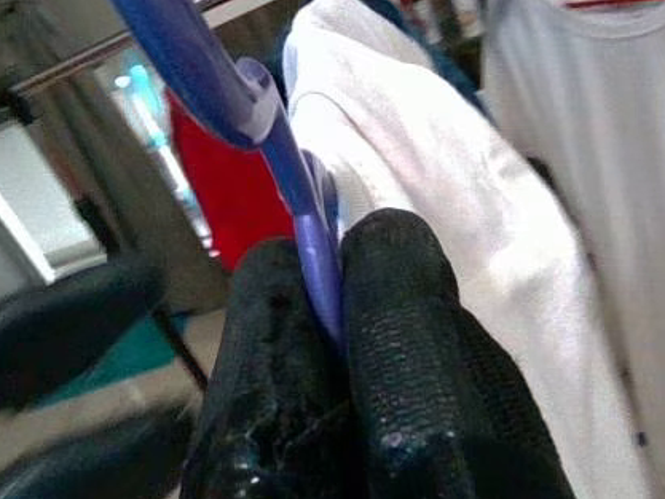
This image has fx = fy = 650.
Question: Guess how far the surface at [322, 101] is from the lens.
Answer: 16.3 centimetres.

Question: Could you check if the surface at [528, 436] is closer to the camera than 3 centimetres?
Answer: Nope.

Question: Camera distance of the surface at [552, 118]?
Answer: 65.7 centimetres.

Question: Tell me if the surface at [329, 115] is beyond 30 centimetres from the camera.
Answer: Nope.

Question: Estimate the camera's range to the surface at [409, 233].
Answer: 8.3 centimetres.

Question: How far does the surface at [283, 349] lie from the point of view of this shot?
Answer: 6.8 centimetres.

